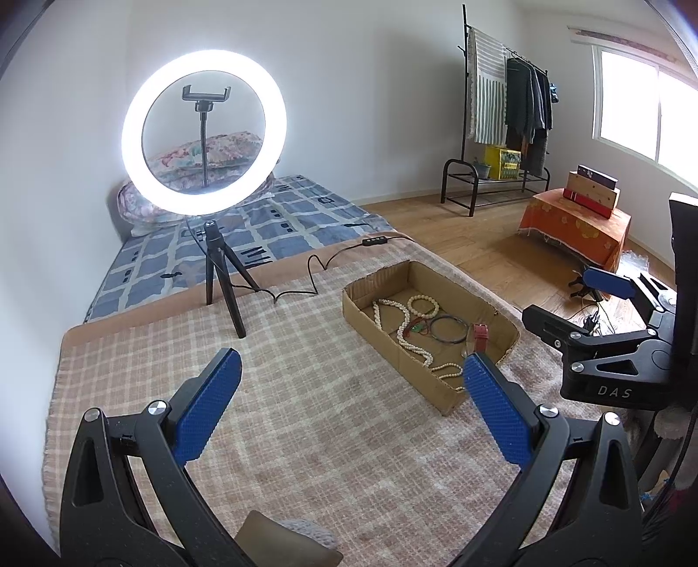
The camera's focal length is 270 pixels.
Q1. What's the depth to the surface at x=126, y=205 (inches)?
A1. 30.8 in

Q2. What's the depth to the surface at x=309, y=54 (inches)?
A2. 48.1 in

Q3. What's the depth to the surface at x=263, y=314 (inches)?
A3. 19.0 in

